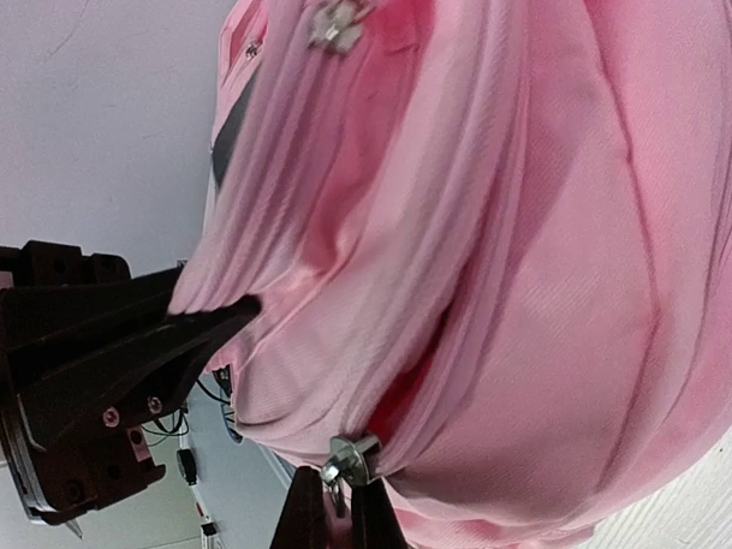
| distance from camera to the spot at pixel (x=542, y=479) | 11.3 cm. |
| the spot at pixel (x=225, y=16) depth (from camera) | 56.6 cm. |
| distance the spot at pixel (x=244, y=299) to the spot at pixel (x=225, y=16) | 66.0 cm. |
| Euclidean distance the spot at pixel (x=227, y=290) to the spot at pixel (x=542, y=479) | 11.1 cm. |
